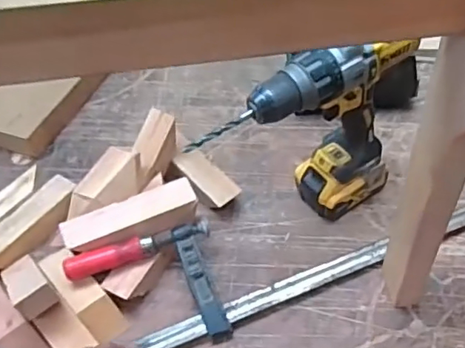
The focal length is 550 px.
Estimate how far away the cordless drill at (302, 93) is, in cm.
66.4
